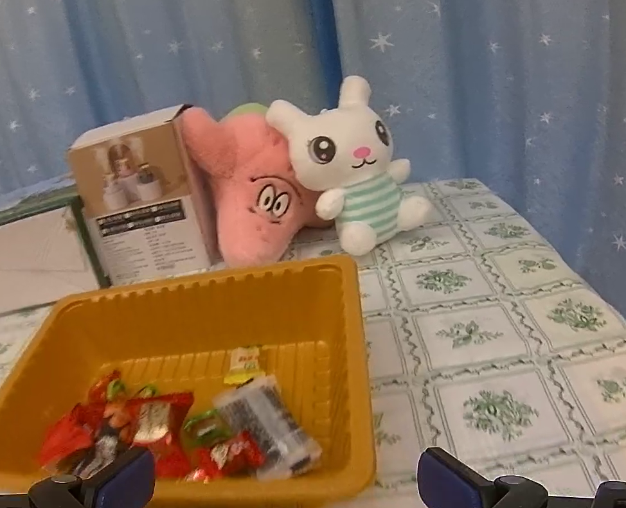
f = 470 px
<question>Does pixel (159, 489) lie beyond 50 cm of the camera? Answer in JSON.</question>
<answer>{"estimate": false}</answer>
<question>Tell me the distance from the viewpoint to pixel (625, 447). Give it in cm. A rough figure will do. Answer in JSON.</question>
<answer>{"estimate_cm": 25}</answer>
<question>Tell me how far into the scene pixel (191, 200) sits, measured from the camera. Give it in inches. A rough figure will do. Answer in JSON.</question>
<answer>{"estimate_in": 21}</answer>
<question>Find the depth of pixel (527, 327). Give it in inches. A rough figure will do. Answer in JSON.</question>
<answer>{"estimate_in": 15}</answer>
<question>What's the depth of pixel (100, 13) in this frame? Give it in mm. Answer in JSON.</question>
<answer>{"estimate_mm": 752}</answer>
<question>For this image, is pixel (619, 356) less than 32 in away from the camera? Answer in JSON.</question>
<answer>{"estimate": true}</answer>
